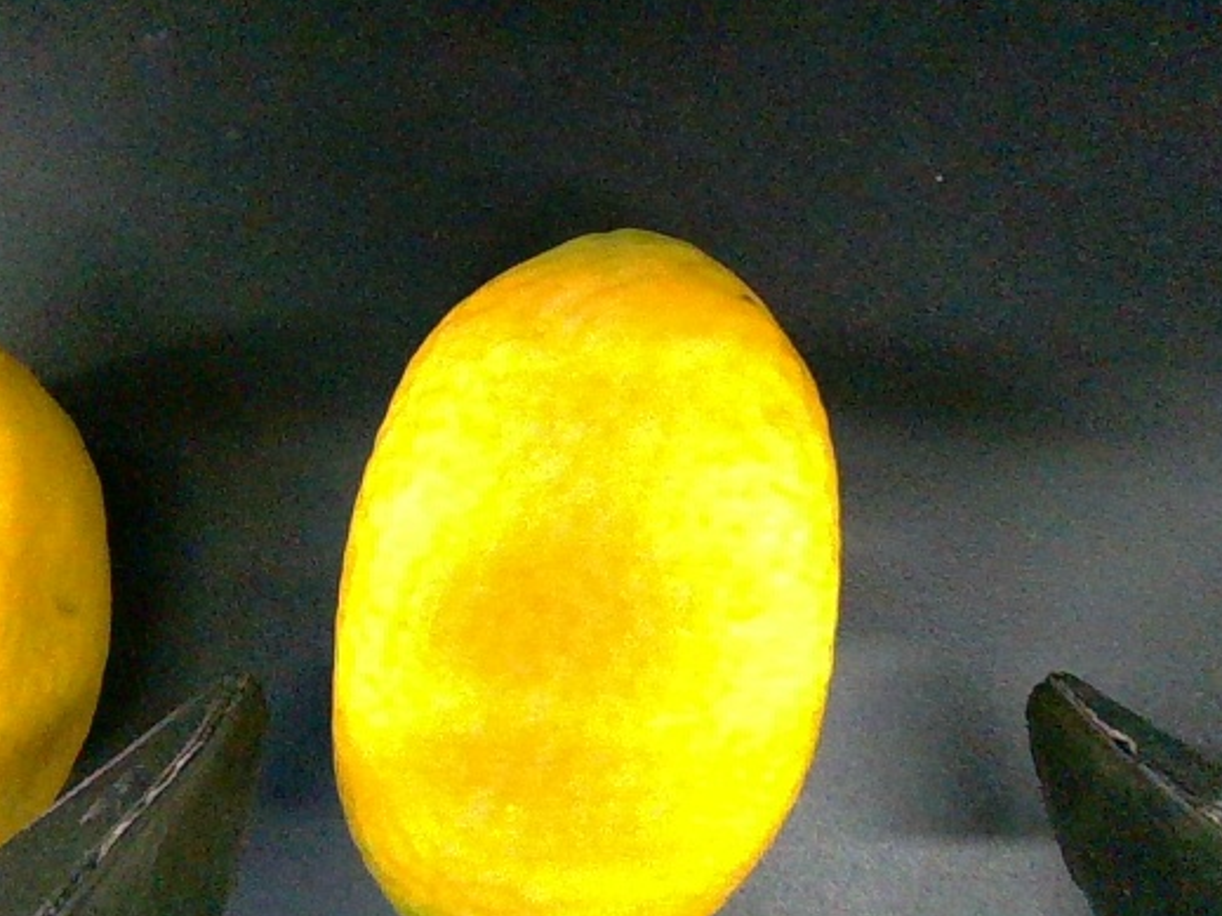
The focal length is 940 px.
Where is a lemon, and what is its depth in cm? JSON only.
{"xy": [587, 603], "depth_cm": 8.0}
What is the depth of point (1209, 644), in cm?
12.4
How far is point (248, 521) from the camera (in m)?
0.133
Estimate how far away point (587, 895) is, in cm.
8.2
